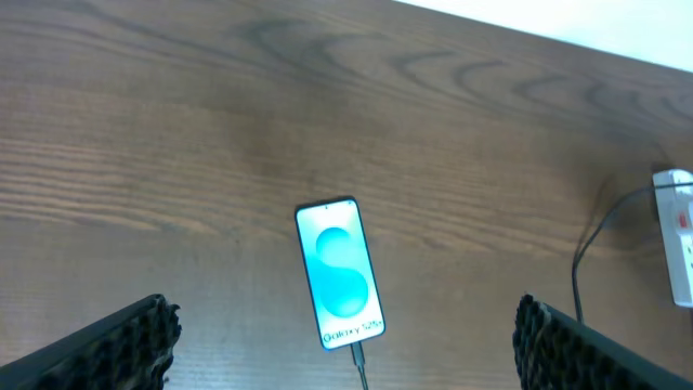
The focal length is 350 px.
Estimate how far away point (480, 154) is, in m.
0.49
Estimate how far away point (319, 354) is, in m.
0.38
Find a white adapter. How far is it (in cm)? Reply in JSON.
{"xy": [675, 198], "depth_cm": 52.8}
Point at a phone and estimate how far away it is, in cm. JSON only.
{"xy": [348, 309], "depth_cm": 39.0}
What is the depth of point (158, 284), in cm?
35.6
